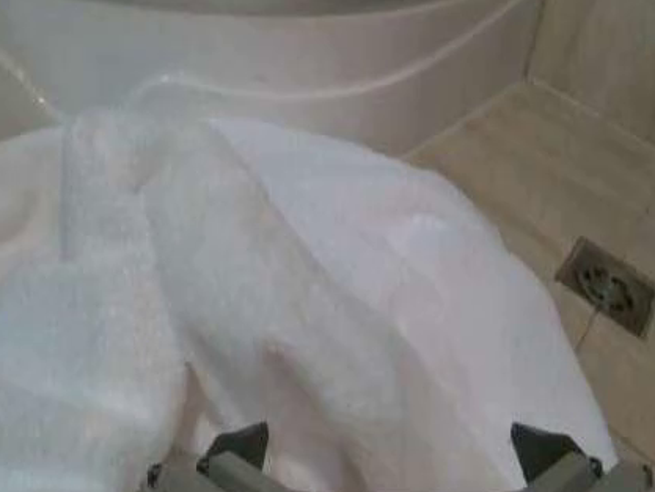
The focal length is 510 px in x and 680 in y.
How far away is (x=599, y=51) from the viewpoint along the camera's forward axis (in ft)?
2.35

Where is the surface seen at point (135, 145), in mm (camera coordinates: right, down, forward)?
(-103, -41, 288)

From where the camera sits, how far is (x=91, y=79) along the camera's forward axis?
44.6 centimetres

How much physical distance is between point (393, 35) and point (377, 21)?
33 millimetres

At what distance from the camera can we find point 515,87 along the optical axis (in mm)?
766

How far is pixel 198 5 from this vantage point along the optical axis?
45.0 cm

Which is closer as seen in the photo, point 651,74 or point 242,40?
point 242,40

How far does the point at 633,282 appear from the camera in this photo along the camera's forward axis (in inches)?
19.39

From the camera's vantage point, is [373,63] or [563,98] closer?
[373,63]

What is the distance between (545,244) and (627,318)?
3.77 inches

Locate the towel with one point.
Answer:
(219, 308)

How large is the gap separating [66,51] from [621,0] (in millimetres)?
678

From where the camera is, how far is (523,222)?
53.2 centimetres

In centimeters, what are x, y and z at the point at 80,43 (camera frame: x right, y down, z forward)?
(-20.1, -12.4, 43.8)

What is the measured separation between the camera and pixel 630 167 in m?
0.65

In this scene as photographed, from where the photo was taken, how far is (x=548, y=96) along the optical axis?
765 millimetres

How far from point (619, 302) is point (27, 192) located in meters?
0.52

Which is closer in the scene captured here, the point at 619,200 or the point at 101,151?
the point at 101,151
